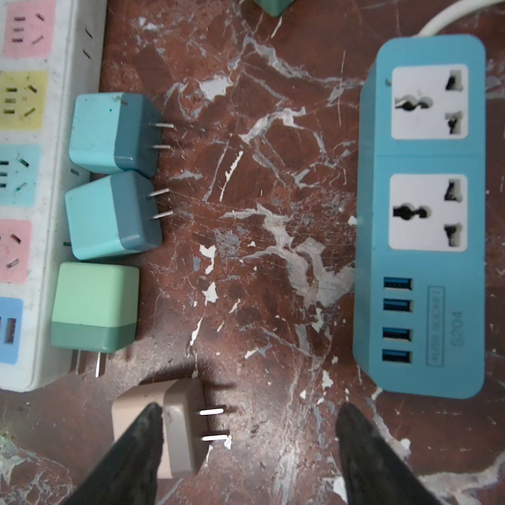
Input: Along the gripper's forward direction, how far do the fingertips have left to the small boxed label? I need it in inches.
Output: 1.6 in
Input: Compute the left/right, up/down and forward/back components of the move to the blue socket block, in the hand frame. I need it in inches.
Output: 3.2 in right / 2.5 in up / 3.1 in forward
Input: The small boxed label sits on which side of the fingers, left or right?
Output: right
